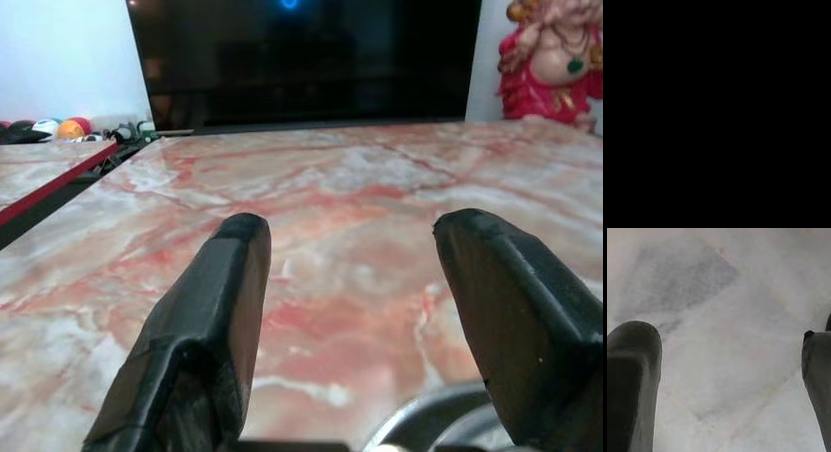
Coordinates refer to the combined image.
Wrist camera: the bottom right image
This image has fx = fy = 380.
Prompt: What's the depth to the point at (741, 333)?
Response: Approx. 67.2 centimetres

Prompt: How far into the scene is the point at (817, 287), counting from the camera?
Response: Approx. 64.4 centimetres

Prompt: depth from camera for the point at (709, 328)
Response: Approx. 67.9 centimetres

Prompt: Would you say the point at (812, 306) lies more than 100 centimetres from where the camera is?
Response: No

